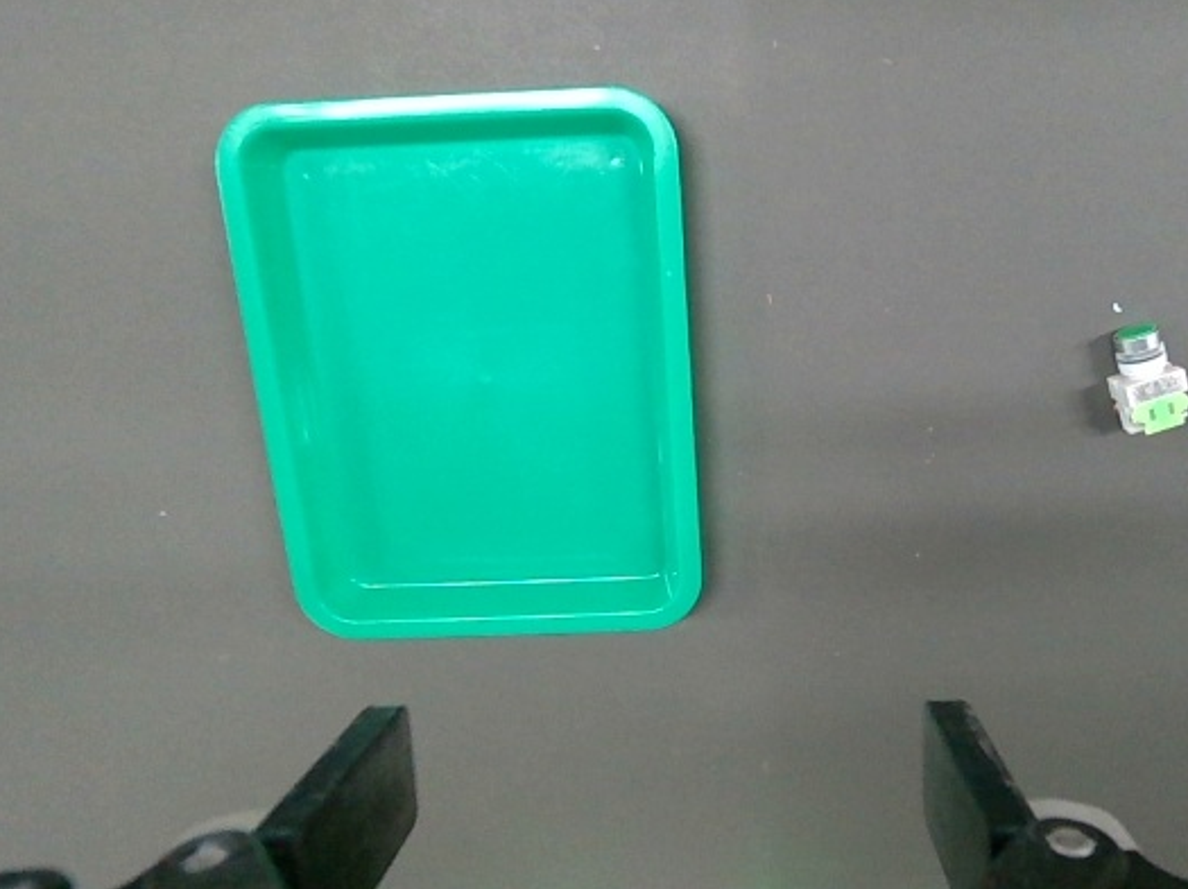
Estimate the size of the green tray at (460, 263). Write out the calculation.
Real span ≈ 33.4 cm
Edges: (444, 95), (473, 635)
Span in the image = √((473 − 444)² + (635 − 95)²) = 541 px
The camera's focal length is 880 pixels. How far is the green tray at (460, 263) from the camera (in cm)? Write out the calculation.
Depth = focal length × real span / span in the image = 880 × 33.4 / 541 = 54.3 cm
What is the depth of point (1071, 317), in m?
0.54
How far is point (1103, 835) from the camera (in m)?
0.11
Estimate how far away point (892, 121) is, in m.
0.51
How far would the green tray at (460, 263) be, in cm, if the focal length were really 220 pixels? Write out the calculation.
Depth = focal length × real span / span in the image = 220 × 33.4 / 541 = 13.6 cm
